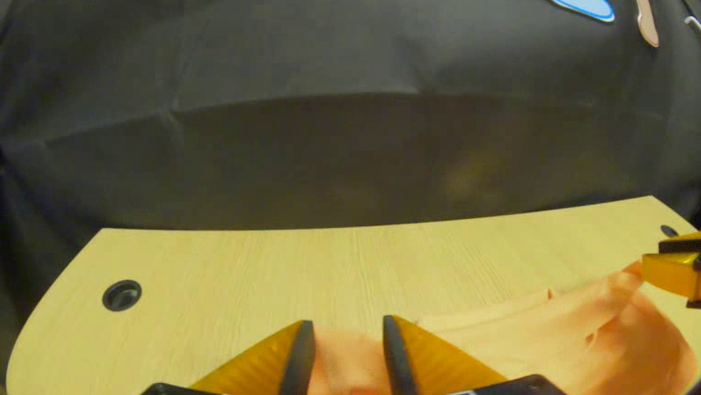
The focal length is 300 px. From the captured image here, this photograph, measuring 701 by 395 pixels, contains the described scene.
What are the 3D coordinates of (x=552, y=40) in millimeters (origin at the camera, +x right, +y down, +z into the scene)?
(277, -241, 269)

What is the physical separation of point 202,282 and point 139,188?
0.682 ft

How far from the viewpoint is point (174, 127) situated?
1.042 ft

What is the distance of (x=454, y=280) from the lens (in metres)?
0.281

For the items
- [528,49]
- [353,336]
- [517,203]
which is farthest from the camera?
[517,203]

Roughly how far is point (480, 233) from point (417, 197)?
0.326ft

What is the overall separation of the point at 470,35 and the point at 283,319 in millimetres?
394

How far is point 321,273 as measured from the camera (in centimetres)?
30.0

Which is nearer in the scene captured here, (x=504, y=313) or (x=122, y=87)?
(x=504, y=313)

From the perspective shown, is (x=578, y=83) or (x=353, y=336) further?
(x=578, y=83)

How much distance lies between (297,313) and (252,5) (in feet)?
1.281

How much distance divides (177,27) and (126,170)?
243 mm

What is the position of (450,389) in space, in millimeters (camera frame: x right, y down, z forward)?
(35, 75, 75)

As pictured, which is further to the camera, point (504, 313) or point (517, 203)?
point (517, 203)

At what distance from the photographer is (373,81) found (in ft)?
0.979

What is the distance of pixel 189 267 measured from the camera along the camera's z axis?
0.982 ft

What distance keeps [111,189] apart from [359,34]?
17.41 inches

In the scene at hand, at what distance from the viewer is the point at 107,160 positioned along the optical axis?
1.082ft

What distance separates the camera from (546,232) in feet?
1.114

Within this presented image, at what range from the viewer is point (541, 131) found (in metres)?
0.329

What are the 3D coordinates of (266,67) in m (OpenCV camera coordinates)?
(-0.096, -0.169, 0.296)

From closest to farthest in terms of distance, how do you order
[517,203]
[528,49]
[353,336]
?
[353,336] < [528,49] < [517,203]

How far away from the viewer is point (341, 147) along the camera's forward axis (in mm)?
334
